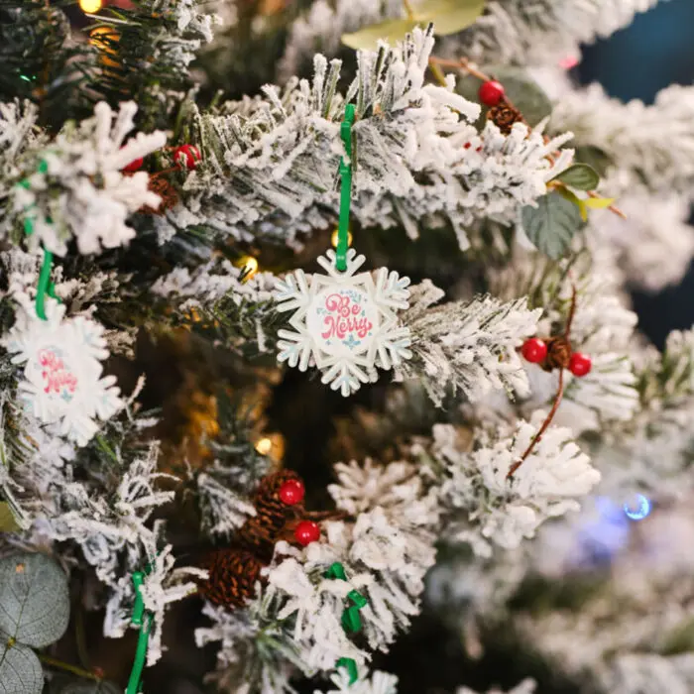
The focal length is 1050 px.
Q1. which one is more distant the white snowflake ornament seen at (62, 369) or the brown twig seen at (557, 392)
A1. The brown twig.

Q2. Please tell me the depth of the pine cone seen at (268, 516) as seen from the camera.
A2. 63.5 cm.

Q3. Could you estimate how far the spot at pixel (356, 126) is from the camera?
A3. 51.1 cm.

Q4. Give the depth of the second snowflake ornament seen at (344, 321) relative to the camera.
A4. 54.1 cm.

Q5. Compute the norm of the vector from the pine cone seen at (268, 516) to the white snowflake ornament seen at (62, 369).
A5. 17.4 cm.

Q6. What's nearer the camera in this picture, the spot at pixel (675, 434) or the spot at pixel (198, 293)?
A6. The spot at pixel (198, 293).

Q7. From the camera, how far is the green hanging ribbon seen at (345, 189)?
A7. 53.6 cm.

